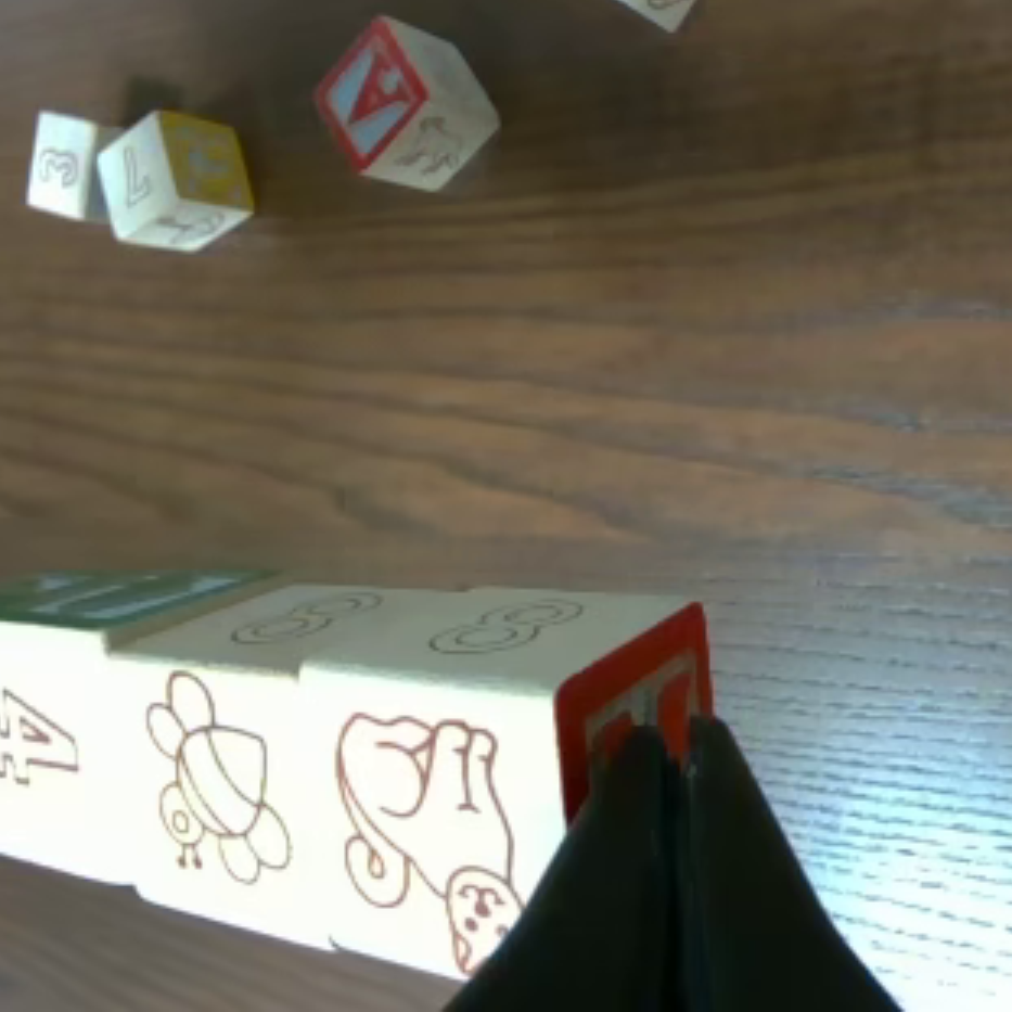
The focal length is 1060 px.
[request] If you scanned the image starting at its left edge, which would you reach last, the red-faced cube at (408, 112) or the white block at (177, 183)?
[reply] the red-faced cube
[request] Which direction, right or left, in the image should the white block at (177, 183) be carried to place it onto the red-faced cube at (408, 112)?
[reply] right
